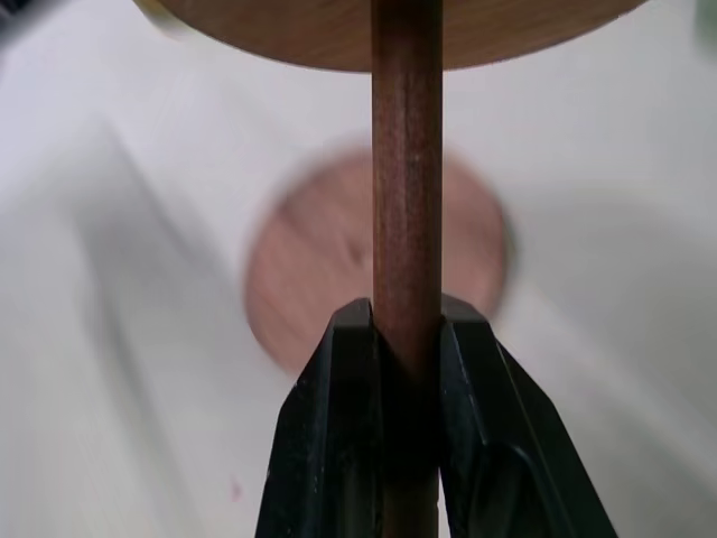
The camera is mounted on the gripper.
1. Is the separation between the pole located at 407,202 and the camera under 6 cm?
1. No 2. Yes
1. No
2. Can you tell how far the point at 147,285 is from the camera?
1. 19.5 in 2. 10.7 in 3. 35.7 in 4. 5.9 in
2. 10.7 in
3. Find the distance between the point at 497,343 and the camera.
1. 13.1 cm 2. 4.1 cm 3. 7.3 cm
3. 7.3 cm
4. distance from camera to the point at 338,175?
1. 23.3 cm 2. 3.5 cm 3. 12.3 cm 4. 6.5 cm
1. 23.3 cm
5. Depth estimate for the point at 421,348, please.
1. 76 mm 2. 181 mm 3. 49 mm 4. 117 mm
1. 76 mm
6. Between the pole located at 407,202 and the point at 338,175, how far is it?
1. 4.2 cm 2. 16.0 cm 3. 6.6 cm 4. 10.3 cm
2. 16.0 cm
